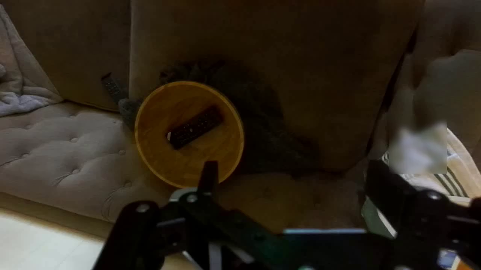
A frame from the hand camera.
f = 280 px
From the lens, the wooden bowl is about seventy-six centimetres away.
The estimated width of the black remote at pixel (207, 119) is five centimetres.
